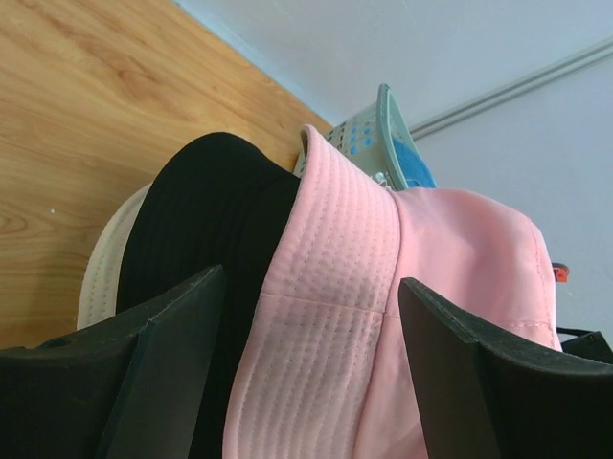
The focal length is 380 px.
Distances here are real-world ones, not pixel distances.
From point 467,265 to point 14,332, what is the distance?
0.864 ft

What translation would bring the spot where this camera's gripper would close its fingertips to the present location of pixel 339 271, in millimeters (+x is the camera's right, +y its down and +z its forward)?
(12, -3, 6)

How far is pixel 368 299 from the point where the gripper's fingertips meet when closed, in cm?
2.9

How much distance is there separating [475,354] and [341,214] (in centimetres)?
9.0

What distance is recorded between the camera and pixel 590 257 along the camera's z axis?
0.743 m

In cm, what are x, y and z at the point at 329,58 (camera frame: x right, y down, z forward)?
(3.0, -30.9, 66.0)

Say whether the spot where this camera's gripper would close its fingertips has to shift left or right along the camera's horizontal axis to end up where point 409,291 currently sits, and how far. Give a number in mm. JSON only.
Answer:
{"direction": "right", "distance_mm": 34}

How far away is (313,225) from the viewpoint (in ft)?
0.490

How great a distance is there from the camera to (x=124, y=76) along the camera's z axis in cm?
36.0

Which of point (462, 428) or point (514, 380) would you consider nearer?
point (514, 380)

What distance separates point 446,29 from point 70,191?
0.644 m

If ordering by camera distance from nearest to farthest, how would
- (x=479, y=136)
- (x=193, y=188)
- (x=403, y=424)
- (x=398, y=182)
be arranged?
(x=403, y=424) → (x=193, y=188) → (x=398, y=182) → (x=479, y=136)

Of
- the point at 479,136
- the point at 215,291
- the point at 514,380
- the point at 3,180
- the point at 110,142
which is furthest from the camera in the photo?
the point at 479,136

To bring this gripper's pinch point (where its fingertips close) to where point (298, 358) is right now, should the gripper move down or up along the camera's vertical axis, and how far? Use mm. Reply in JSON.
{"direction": "down", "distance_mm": 31}

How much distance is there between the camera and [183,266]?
174 millimetres

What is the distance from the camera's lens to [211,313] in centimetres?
13.2

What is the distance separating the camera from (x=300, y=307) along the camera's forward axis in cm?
14.7

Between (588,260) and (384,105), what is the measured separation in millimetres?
566

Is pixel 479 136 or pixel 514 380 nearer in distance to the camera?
pixel 514 380

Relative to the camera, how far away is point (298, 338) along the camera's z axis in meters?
0.147

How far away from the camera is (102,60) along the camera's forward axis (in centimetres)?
34.4

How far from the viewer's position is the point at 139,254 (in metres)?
0.175

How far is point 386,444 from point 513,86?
0.903 meters

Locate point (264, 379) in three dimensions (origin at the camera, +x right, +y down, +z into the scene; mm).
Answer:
(-19, 58, 146)

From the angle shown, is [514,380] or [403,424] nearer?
[514,380]

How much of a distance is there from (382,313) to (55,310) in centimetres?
21.9

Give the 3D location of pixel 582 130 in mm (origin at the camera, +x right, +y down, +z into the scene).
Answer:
(569, -215, 777)
